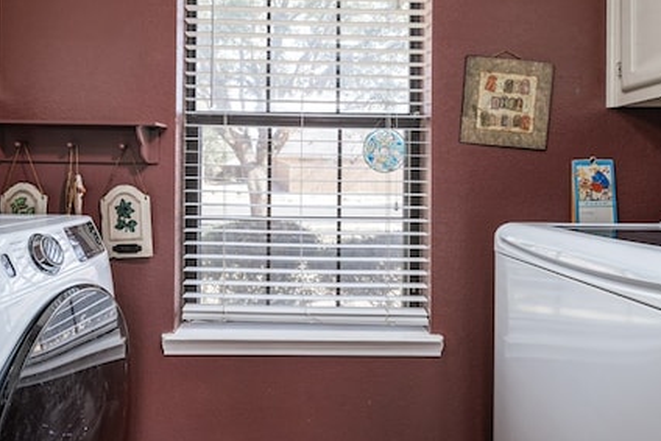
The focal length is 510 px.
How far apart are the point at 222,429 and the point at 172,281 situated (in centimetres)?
49

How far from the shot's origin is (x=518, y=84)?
1603mm

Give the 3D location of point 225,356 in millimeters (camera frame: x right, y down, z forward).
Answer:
(-329, 416, 1596)

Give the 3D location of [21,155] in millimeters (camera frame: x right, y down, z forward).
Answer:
(-959, -202, 1503)

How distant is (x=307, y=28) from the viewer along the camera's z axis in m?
1.60

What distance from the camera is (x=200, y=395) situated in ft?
5.27

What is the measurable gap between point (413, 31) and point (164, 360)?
4.33ft

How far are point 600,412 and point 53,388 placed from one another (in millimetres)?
978

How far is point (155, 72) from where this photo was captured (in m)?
1.51

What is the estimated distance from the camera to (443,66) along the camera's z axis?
1584 millimetres

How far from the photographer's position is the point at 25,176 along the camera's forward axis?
1510 mm

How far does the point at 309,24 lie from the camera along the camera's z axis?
1.55m

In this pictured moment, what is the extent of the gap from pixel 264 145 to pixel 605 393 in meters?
1.14

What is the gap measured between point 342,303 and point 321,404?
1.04ft

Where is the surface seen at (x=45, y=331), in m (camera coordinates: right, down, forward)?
(-0.52, 0.20, 0.91)

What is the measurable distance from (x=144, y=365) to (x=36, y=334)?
73cm

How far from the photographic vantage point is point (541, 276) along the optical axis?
1.17 metres

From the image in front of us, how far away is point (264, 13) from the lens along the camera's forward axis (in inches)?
61.8
